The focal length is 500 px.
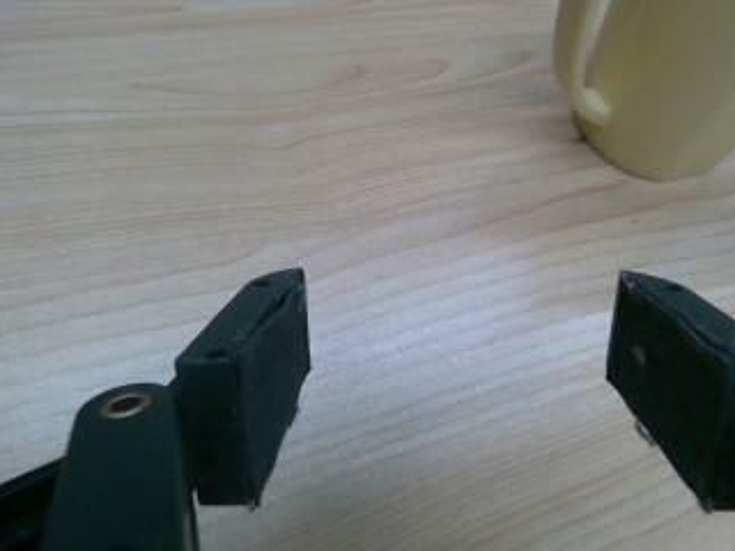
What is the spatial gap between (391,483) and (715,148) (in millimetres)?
186

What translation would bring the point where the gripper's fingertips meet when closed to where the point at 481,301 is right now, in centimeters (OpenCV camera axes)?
(2.0, 0.2, 5.8)

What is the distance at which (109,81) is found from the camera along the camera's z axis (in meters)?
0.216

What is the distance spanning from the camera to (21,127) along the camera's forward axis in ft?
0.645

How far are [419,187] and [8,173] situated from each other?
0.479 ft

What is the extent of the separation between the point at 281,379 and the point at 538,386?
0.325 feet

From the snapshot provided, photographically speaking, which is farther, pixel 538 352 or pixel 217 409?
pixel 538 352

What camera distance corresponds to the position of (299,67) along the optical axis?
23.2 centimetres

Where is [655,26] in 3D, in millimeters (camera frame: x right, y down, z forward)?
(102, -88, 167)

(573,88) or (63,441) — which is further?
(573,88)

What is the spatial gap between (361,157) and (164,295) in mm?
92

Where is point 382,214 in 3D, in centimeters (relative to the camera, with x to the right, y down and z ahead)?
(0.6, -2.3, 18.8)

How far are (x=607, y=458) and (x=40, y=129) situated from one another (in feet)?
0.751

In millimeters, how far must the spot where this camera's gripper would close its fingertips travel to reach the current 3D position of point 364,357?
51

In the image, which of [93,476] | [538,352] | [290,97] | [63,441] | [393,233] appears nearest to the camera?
[93,476]

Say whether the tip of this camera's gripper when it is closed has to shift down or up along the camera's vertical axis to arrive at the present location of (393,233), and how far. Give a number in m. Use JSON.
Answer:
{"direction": "up", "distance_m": 0.023}

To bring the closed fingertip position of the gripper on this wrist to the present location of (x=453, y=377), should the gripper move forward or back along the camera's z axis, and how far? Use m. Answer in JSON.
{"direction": "forward", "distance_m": 0.041}

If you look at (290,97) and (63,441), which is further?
(290,97)

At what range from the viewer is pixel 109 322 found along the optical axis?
0.156 metres

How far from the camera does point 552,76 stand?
0.248 meters

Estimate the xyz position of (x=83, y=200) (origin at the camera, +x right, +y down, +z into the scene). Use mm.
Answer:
(-97, -26, 180)

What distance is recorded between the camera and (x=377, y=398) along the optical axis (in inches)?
5.85

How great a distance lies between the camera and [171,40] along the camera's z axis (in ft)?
0.773

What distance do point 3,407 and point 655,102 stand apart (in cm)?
23.5

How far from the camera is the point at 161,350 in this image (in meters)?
0.152

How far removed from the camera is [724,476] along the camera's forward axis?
6.5 centimetres

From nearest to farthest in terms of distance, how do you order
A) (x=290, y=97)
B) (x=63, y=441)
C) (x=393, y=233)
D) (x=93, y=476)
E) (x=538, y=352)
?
1. (x=93, y=476)
2. (x=63, y=441)
3. (x=538, y=352)
4. (x=393, y=233)
5. (x=290, y=97)
